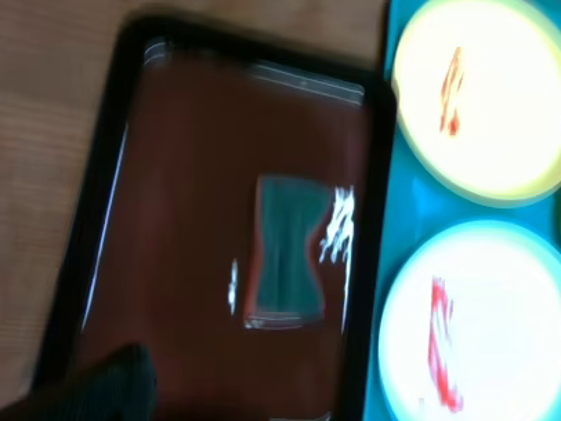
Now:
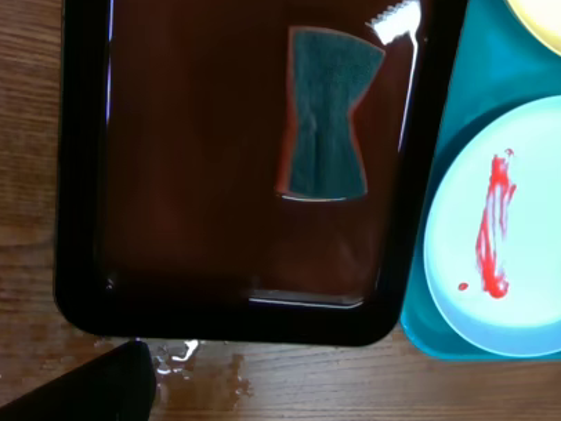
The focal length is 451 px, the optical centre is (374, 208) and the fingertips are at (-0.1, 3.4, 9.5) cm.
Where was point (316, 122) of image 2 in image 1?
[279, 249]
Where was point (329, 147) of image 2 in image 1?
[290, 268]
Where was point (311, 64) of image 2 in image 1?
[275, 202]
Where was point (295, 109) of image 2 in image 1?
[261, 240]
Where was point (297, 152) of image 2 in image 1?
[263, 274]
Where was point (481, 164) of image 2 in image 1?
[422, 280]
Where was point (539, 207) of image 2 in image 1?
[478, 320]
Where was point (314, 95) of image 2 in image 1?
[277, 228]
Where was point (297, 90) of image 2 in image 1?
[263, 224]
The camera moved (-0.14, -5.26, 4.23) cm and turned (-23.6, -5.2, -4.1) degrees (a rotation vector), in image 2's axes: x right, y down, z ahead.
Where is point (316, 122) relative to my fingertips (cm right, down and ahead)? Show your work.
Match in image 1: (279, 249)
Lens distortion: small
Corrected for the turn = (279, 249) rotated by (23.6, 5.2, 4.1) degrees = (322, 53)
Disparity in y = 53 - 122 = -69 px
Pixels from centre = 53 - 208 = -155 px
Depth = (focal length * move down - pixels from centre * move ahead) / disparity = (451 * (-5.26) - (-155) * 4.23) / (-69) = (-2372.26 - (-655.65)) / (-69) = -1716.61 / (-69) = 24.9 cm
Right of the camera = (x - centre x) * depth / focal length = (316 - 374) * 24.9 / 451 = -3.2 cm
Down from the camera = (y - centre y) * depth / focal length = (122 - 208) * 24.9 / 451 = -4.7 cm
From the fingertips = (right, down, depth) - fingertips = (-3.2, -4.7, 24.9) - (-0.1, 3.4, 9.5) = (-3.1, -8.1, 15.4) cm
If I closed now, would that point be between the fingertips? no
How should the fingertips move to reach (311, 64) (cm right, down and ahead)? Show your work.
Match in image 1: (275, 202)
Lens distortion: small
Corrected for the turn = (275, 202) rotated by (23.6, 5.2, 4.1) degrees = (318, -1)
Disparity in y = -1 - 64 = -65 px
Pixels from centre = -1 - 208 = -209 px
Depth = (focal length * move down - pixels from centre * move ahead) / disparity = (451 * (-5.26) - (-209) * 4.23) / (-65) = (-2372.26 - (-884.07)) / (-65) = -1488.19 / (-65) = 22.9 cm
Right of the camera = (x - centre x) * depth / focal length = (311 - 374) * 22.9 / 451 = -3.2 cm
Down from the camera = (y - centre y) * depth / focal length = (64 - 208) * 22.9 / 451 = -7.3 cm
From the fingertips = (right, down, depth) - fingertips = (-3.2, -7.3, 22.9) - (-0.1, 3.4, 9.5) = (-3.1, -10.7, 13.4) cm
If I closed now, would that point be between the fingertips? no
